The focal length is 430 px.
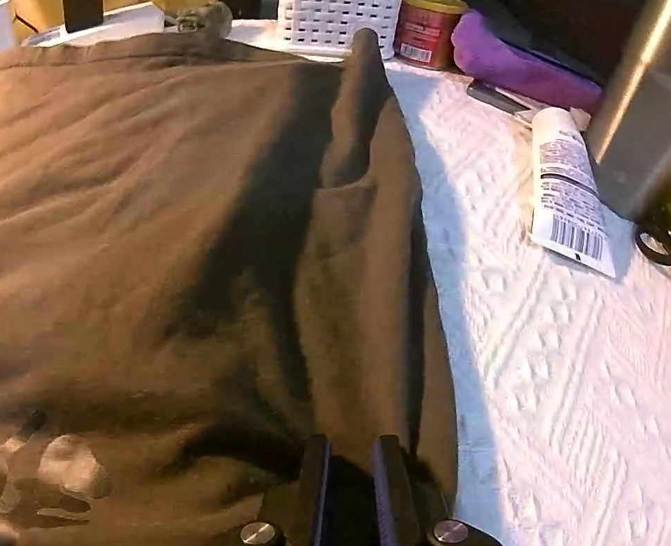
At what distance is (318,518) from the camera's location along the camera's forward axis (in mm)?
76

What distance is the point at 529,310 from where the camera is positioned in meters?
0.167

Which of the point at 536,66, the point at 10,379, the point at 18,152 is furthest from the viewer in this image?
the point at 536,66

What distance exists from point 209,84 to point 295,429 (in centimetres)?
20.9

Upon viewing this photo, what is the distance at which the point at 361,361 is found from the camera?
0.136 metres

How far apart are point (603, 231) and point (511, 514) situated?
0.154 meters

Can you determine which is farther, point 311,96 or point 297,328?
point 311,96

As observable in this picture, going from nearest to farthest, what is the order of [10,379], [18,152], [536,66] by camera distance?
[10,379]
[18,152]
[536,66]

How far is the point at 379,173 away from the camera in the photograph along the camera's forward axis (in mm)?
198

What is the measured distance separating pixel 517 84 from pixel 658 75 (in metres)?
0.130

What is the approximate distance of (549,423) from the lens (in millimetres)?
134

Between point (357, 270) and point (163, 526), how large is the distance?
110 millimetres

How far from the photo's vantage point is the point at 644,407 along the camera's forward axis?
0.141 m

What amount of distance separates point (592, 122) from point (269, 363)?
0.790 ft

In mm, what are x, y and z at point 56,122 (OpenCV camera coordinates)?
(-171, -100, 215)

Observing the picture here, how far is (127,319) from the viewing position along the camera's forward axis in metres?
0.132

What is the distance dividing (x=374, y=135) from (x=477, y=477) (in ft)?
0.562

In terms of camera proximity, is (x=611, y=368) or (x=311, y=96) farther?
(x=311, y=96)

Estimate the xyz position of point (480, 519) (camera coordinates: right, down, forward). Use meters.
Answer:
(0.045, 0.074, 0.110)

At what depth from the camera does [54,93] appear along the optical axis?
0.238 metres

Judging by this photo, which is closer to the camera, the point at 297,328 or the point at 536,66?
the point at 297,328

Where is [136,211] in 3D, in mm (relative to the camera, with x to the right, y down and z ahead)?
(-82, -28, 165)

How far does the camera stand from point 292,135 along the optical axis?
205 mm
